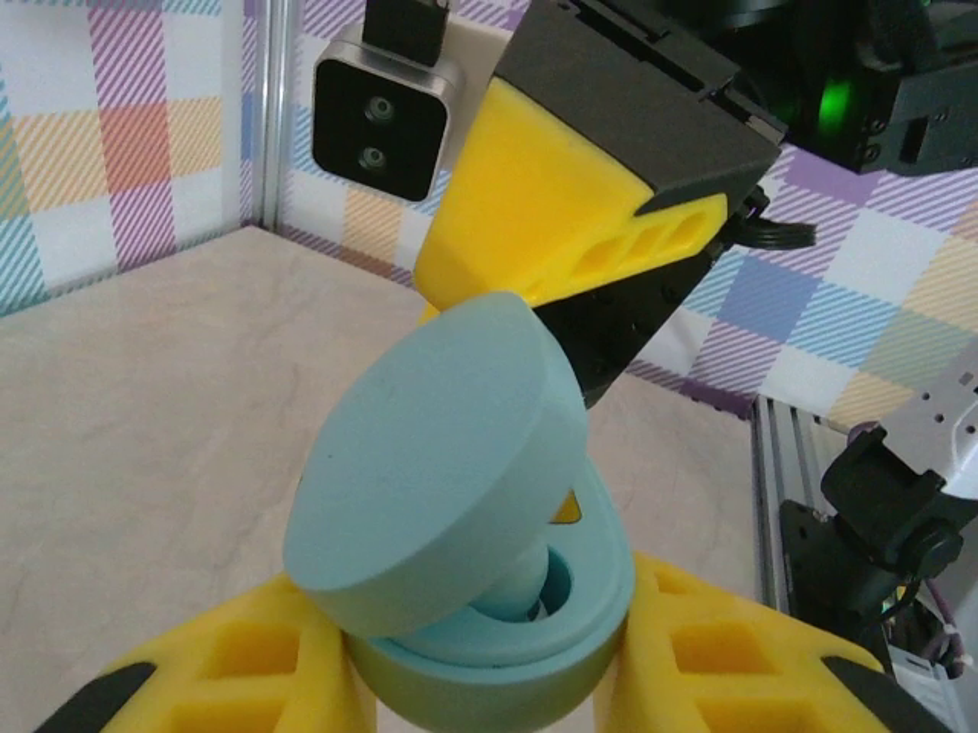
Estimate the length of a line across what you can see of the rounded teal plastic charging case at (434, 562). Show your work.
True size ≈ 3.1 cm
Edge pixels: (342, 628), (586, 454)
Size in the image = √((586 − 342)² + (628 − 454)²) = 300 px
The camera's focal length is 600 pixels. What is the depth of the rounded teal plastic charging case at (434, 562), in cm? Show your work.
Distance from the camera = focal length × true size / size in the image = 600 × 3.1 / 300 = 6.2 cm
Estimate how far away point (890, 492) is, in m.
0.413
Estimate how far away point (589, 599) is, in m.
0.067
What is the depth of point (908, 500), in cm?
40.0
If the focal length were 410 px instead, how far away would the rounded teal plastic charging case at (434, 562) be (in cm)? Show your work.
Distance from the camera = focal length × true size / size in the image = 410 × 3.1 / 300 = 4.2 cm
